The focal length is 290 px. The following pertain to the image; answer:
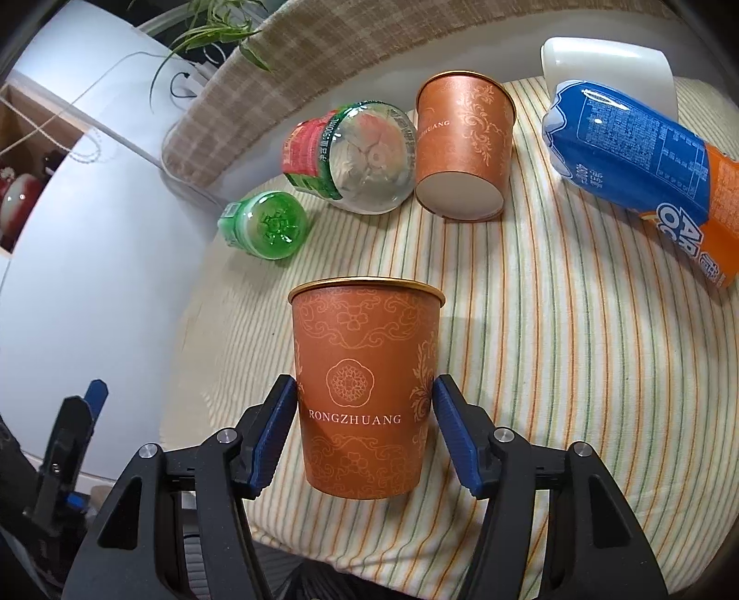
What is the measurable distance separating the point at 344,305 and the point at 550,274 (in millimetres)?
106

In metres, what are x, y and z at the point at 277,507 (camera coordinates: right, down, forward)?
(-0.062, 0.145, 0.161)

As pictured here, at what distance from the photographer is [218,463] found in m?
0.06

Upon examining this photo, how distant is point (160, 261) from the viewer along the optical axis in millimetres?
431

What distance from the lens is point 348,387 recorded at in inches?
3.80

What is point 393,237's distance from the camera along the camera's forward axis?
19.5cm

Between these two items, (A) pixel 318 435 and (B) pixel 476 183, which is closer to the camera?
(A) pixel 318 435

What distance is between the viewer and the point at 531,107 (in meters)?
0.16

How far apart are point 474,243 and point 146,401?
0.56 metres

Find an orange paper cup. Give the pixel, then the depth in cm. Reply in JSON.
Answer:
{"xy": [364, 392], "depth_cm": 9.6}

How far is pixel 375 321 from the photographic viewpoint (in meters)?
0.10

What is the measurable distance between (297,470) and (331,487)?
9.0cm

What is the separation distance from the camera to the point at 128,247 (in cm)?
37.6

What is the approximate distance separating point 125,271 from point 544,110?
24.45 inches

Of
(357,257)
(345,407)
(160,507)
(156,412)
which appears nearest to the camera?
(160,507)

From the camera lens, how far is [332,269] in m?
0.22

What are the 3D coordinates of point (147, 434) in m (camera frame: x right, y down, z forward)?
(-0.400, 0.235, 0.372)

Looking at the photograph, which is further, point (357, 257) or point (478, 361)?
point (357, 257)
